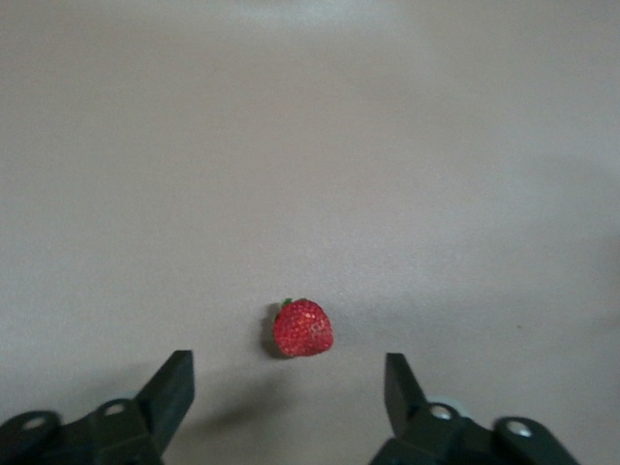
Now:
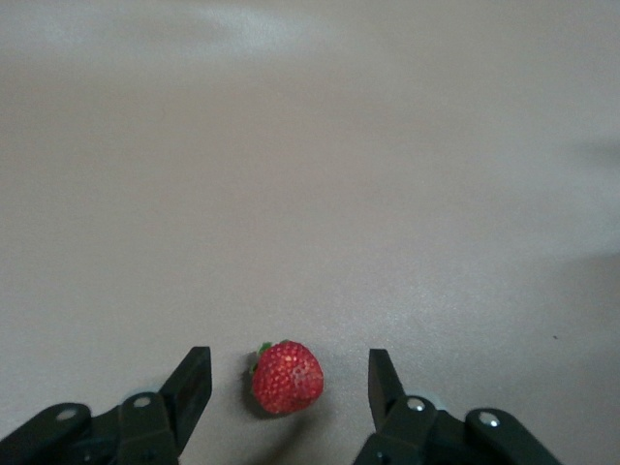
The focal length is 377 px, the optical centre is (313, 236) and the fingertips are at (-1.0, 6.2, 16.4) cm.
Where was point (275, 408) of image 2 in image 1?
[292, 352]
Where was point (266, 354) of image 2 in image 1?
[289, 308]
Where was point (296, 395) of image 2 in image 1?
[312, 346]
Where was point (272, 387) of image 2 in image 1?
[292, 336]
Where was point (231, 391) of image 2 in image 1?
[252, 332]
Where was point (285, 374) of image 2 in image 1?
[304, 328]
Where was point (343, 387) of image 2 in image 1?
[344, 342]
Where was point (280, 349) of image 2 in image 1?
[301, 306]
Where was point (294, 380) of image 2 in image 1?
[311, 333]
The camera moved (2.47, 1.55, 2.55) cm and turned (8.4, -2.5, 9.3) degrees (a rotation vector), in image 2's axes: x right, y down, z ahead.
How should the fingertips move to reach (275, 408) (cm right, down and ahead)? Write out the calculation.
In image 1: (292, 352)
Lens distortion: small
Without the rotation = (292, 352) rotated by (-8.4, 2.5, -9.3) degrees = (332, 416)
Parallax in x = 332 - 275 = 57 px
Pixels from centre = 332 - 313 = 19 px
Depth = (focal length * move right - pixels from centre * move ahead) / parallax = (377 * 2.47 - 19 * 2.55) / 57 = (931.19 - 48.45) / 57 = 882.74 / 57 = 15.5 cm
Right of the camera = (x - centre x) * depth / focal length = (275 - 313) * 15.5 / 377 = -1.6 cm
Down from the camera = (y - centre y) * depth / focal length = (408 - 236) * 15.5 / 377 = 7.1 cm
Offset = (right, down, depth) - fingertips = (-1.6, 7.1, 15.5) - (-1.0, 6.2, 16.4) = (-0.6, 0.9, -0.9) cm
Between the fingers? yes
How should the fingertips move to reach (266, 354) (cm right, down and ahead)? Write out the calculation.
In image 1: (289, 308)
Lens distortion: small
Without the rotation = (289, 308) rotated by (-8.4, 2.5, -9.3) degrees = (322, 369)
Parallax in x = 322 - 266 = 56 px
Pixels from centre = 322 - 313 = 9 px
Depth = (focal length * move right - pixels from centre * move ahead) / parallax = (377 * 2.47 - 9 * 2.55) / 56 = (931.19 - 22.95) / 56 = 908.24 / 56 = 16.2 cm
Right of the camera = (x - centre x) * depth / focal length = (266 - 313) * 16.2 / 377 = -2.0 cm
Down from the camera = (y - centre y) * depth / focal length = (354 - 236) * 16.2 / 377 = 5.1 cm
Offset = (right, down, depth) - fingertips = (-2.0, 5.1, 16.2) - (-1.0, 6.2, 16.4) = (-1.0, -1.1, -0.2) cm
Between the fingers? maybe
